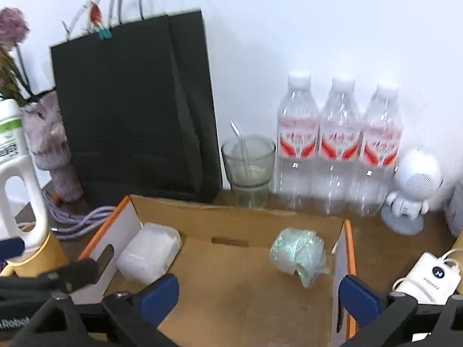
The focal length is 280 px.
Setting something down next to the crumpled greenish plastic packet located at x=298, y=252 but not between the crumpled greenish plastic packet located at x=298, y=252 and the white power bank, which side of the crumpled greenish plastic packet located at x=298, y=252 should it go, left or right?
(A) right (B) left
-> (B)
Where should a robot be, right or left of the white robot figurine, to pull it away from the side edge of the picture it's nearest?
(A) left (B) right
-> (A)
From the camera's view, the space between the white power bank and the crumpled greenish plastic packet located at x=298, y=252 lies on which side of the crumpled greenish plastic packet located at x=298, y=252, right or left?
(A) right (B) left
-> (A)
